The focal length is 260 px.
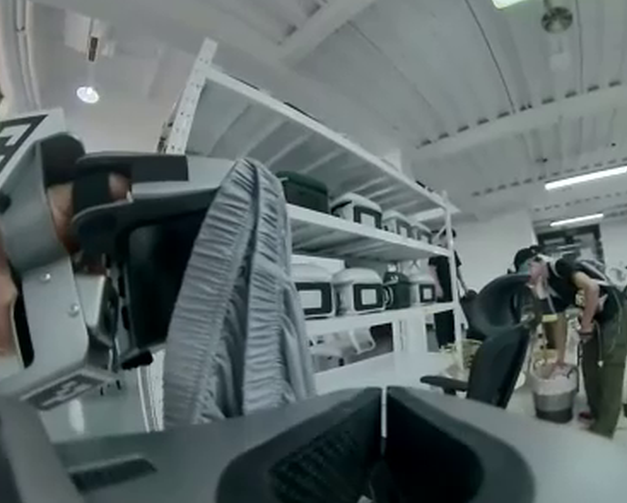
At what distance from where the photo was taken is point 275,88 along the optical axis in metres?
1.82

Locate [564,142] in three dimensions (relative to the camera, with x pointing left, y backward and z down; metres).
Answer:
(-2.876, -1.981, -1.370)

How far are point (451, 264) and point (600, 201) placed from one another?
422.3 cm

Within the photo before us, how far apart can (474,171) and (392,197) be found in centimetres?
230.1

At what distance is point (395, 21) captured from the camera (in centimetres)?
134.2

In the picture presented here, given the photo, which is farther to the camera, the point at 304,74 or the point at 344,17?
the point at 304,74

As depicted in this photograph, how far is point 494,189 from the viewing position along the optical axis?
11.799 ft

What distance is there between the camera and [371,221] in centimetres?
141.5

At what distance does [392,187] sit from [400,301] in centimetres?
76.8

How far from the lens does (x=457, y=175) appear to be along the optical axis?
130.55 inches

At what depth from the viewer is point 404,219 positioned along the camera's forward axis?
5.398ft

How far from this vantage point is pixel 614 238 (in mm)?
2687

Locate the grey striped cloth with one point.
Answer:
(234,278)

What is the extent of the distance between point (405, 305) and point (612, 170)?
10.708 feet

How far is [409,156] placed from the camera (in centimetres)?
287.2

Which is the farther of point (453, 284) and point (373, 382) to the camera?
point (453, 284)

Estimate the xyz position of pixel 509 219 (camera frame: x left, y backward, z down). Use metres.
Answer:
(-3.675, -3.923, -0.641)

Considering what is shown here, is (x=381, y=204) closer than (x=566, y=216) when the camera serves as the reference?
Yes
